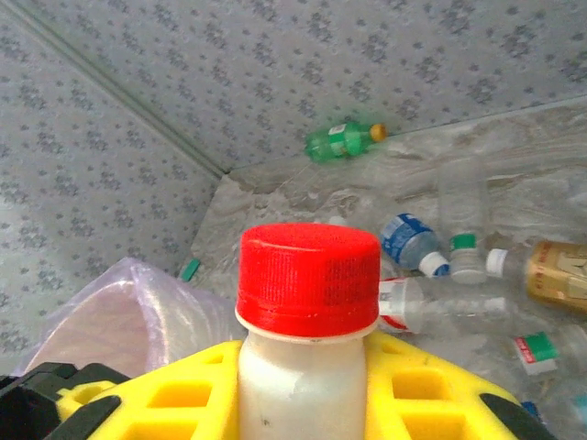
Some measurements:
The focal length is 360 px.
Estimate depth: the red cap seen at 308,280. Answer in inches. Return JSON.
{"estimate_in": 2.6}
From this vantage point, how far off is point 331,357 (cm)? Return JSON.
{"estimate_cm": 6.9}
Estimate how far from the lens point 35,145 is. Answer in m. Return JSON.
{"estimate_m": 0.673}
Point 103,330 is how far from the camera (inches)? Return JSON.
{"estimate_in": 14.4}
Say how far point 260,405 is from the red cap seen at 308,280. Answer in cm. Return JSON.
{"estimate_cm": 2.8}
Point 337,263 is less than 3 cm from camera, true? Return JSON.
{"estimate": false}
